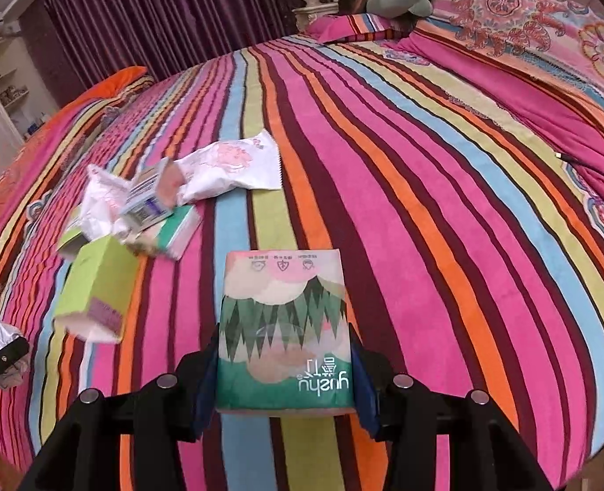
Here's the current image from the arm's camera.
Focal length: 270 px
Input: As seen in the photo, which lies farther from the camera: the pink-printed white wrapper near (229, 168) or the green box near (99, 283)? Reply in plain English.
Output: Of the pink-printed white wrapper near (229, 168) and the green box near (99, 283), the one farther from the camera is the pink-printed white wrapper.
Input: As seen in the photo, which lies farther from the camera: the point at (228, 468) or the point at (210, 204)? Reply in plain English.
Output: Of the point at (228, 468) and the point at (210, 204), the one farther from the camera is the point at (210, 204).
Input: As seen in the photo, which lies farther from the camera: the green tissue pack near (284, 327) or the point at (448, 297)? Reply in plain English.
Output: Of the green tissue pack near (284, 327) and the point at (448, 297), the one farther from the camera is the point at (448, 297).
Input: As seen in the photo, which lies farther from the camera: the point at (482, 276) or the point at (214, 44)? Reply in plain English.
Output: Of the point at (482, 276) and the point at (214, 44), the one farther from the camera is the point at (214, 44).
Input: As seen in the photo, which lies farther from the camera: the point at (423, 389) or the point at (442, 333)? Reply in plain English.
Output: Of the point at (423, 389) and the point at (442, 333), the one farther from the camera is the point at (442, 333).
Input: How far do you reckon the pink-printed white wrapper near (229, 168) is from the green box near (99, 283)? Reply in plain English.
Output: As the crow flies, the pink-printed white wrapper near (229, 168) to the green box near (99, 283) is 16.2 cm.
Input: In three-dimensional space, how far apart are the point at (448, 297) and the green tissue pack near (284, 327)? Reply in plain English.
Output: Taking depth into account, the point at (448, 297) and the green tissue pack near (284, 327) are 12.0 cm apart.
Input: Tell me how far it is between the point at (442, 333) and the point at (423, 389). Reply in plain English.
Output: Measured point to point, the point at (442, 333) and the point at (423, 389) are 9.2 cm apart.
